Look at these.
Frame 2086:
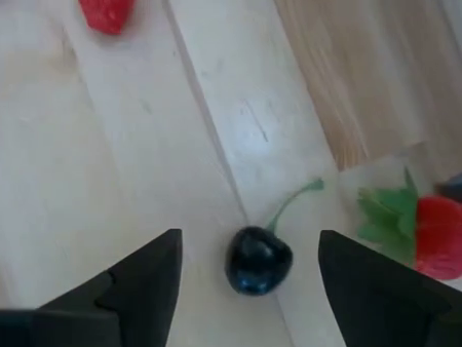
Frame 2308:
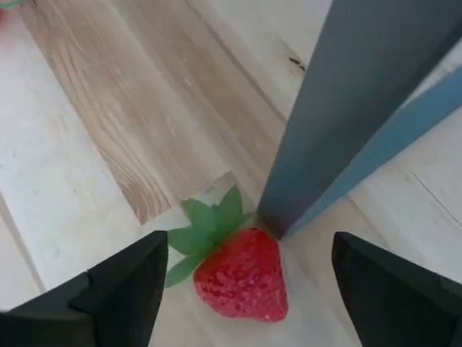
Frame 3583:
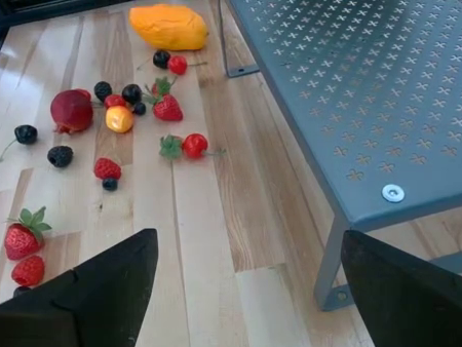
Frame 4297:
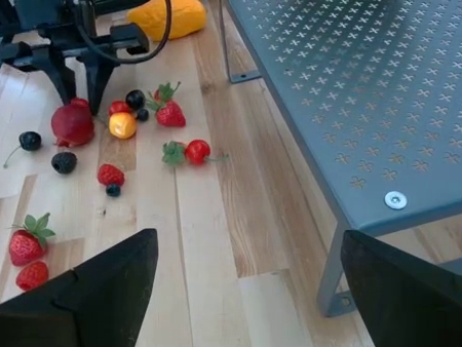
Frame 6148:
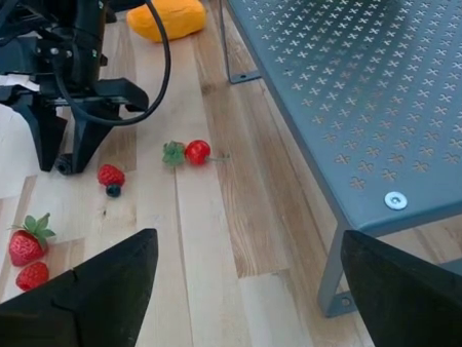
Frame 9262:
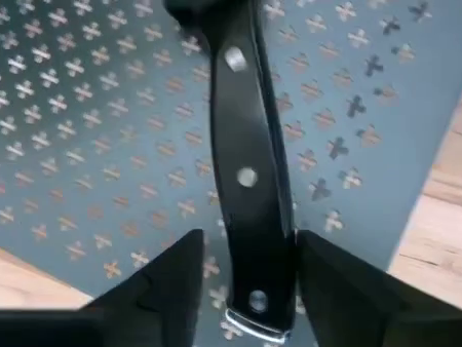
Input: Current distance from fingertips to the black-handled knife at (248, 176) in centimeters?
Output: About 2.2 centimetres.
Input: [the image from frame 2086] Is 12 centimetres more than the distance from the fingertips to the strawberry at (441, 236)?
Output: Yes.
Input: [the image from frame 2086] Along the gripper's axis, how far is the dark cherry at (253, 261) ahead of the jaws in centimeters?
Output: About 1.0 centimetres.
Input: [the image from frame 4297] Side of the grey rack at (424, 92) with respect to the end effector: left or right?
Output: Right.
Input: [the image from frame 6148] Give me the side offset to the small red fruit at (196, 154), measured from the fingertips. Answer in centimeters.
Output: Left: 3.6 centimetres.
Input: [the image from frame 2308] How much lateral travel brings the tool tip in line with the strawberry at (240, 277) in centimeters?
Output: Left: 0.4 centimetres.
